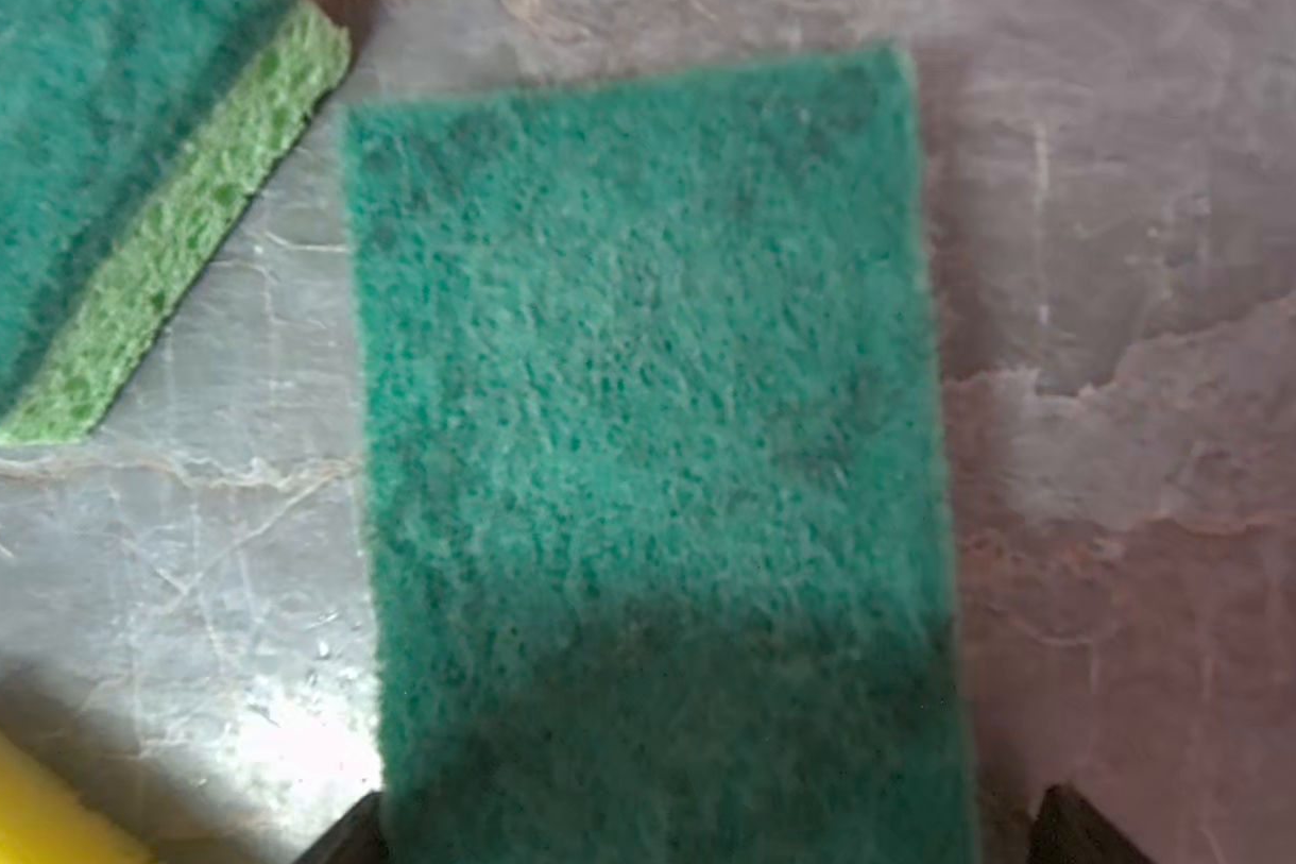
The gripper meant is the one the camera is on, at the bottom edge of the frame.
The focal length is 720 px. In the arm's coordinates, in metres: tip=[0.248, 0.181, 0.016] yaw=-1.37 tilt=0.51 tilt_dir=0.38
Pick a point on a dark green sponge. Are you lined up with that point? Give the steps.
Dark green sponge: at (658, 471)
Going straight down, the gripper lands at: (698, 839)
Gap right in the picture ~ -0.004 m
Gap up in the picture ~ 0.046 m
Picture right, in the arm's axes = (cos(yaw), sin(yaw)) = (cos(-1.37), sin(-1.37)) = (0.199, -0.980)
Picture up, in the arm's axes = (-sin(yaw), cos(yaw)) = (0.980, 0.199)
Move = gap right * picture right + gap up * picture up = -0.004 * (0.199, -0.980) + 0.046 * (0.980, 0.199) = (0.044, 0.013) m
Target = tip + move = (0.248, 0.181) + (0.044, 0.013) = (0.292, 0.194) m
Length of the move = sqrt(0.044**2 + 0.013**2) = 0.046 m
Lined up (within 0.02 m)? 0.046 >= 0.02, so no
